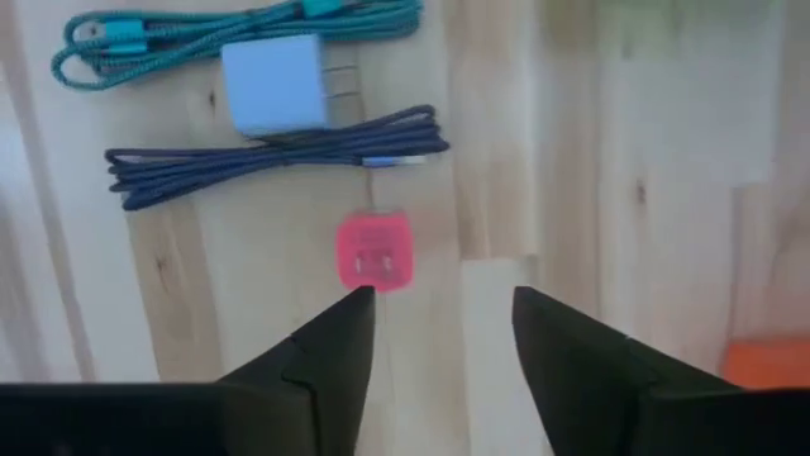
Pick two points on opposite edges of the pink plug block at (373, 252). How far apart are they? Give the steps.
Actual size ≈ 3.5 cm
Edge pixels: (336, 252), (413, 252)
Size in pixels = 413 - 336 = 77 px
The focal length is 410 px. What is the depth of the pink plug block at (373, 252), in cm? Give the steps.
Depth = focal length × actual size / size in pixels = 410 × 3.5 / 77 = 18.6 cm
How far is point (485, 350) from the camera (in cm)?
23.8
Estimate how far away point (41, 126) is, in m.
0.209
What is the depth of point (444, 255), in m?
0.227
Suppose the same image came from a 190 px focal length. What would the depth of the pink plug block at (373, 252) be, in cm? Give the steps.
Depth = focal length × actual size / size in pixels = 190 × 3.5 / 77 = 8.6 cm
